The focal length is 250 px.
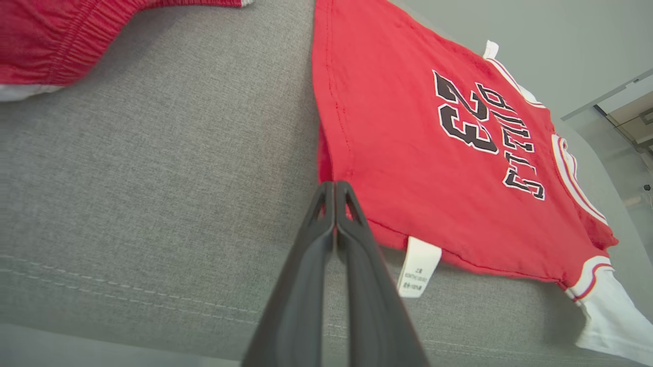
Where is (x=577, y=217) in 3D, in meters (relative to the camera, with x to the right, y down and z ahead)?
(0.302, 0.051, 0.283)

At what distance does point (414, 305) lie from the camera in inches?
7.28

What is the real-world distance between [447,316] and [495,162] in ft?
0.527

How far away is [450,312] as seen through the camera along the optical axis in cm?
19.6

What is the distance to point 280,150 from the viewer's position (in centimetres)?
16.7

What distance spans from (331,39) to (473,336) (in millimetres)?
283

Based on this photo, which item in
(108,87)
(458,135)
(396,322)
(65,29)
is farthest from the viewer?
(458,135)

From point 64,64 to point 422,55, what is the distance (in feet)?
0.962

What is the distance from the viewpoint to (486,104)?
0.978ft

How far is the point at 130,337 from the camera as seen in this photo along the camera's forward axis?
129mm

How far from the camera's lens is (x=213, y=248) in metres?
0.144

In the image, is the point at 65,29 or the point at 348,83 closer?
the point at 65,29

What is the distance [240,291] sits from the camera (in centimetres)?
14.6

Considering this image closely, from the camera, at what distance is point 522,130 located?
1.012 ft

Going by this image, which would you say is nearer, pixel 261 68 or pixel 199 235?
pixel 199 235

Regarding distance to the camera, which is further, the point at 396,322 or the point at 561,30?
the point at 561,30

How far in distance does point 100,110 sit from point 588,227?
1.638ft

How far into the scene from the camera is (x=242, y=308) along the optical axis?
146 mm

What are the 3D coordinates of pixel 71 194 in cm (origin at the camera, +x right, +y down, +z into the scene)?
(-13.1, 1.0, 12.4)

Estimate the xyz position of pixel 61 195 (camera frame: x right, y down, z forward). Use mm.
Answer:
(-135, 11, 122)

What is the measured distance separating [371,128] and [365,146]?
2.1 centimetres

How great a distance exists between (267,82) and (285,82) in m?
0.014

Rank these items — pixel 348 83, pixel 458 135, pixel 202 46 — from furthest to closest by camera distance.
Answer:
pixel 458 135
pixel 348 83
pixel 202 46
